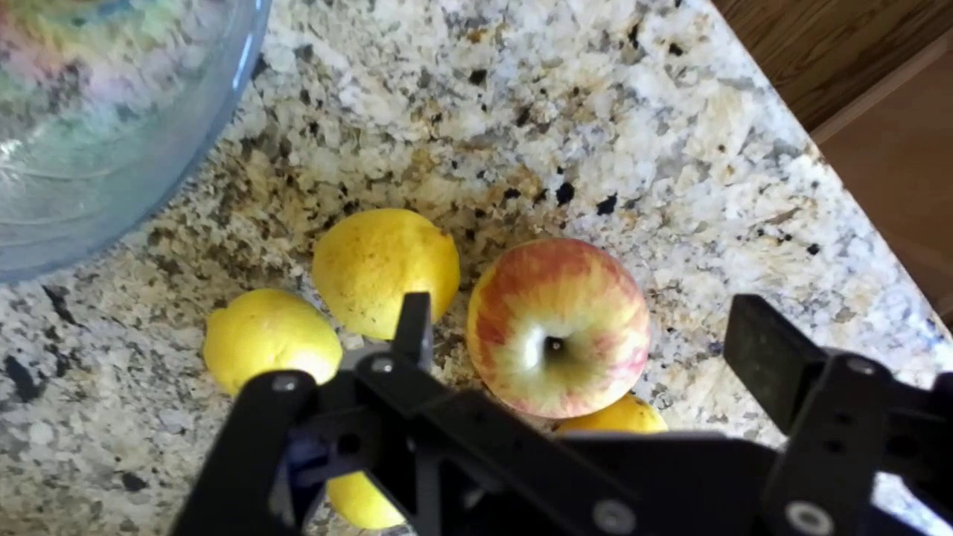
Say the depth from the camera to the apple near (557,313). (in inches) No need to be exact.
The depth is 9 in.
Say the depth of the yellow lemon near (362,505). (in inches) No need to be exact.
The depth is 11 in.
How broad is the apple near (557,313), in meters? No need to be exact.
Close to 0.08 m.
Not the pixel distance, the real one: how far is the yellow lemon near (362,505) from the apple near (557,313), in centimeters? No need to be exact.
I'd say 15 cm.
